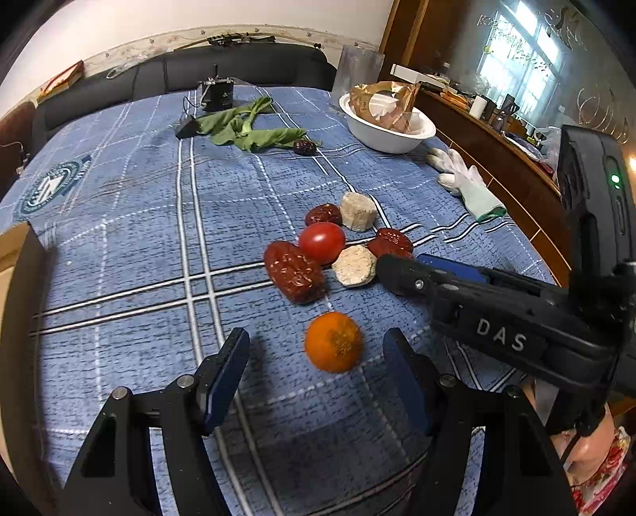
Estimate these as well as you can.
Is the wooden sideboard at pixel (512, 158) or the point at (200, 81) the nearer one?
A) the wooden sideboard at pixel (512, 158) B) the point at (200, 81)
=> A
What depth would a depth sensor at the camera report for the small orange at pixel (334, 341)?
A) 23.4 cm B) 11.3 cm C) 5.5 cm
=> B
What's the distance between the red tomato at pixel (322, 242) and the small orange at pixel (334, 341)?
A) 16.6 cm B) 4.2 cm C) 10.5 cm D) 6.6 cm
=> D
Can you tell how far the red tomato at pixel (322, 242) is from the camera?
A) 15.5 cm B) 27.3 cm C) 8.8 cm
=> A
